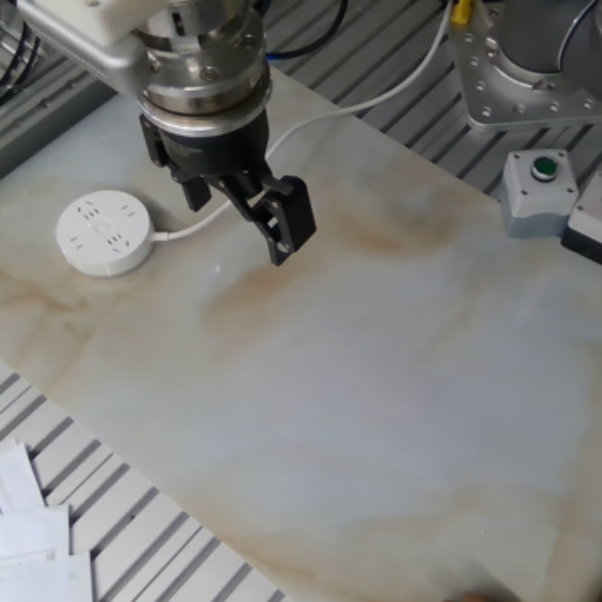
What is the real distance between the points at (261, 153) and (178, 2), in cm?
13.9
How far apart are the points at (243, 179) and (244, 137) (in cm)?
4.0
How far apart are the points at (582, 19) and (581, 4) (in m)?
0.018
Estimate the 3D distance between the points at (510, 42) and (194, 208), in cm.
52.1
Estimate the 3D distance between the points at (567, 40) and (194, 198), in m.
0.503
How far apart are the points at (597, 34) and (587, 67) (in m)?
0.047
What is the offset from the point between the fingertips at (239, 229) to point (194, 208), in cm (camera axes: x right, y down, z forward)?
-3.9, -1.9, 0.7
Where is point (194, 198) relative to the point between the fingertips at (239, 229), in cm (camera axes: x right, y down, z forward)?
-3.7, -2.6, -0.1
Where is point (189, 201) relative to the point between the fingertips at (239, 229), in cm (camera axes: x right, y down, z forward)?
-4.1, -2.3, -0.4
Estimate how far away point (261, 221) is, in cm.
57.2
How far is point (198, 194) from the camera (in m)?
0.643
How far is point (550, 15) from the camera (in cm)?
90.6
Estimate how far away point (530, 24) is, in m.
0.930
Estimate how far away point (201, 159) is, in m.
0.511
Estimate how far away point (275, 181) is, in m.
0.540
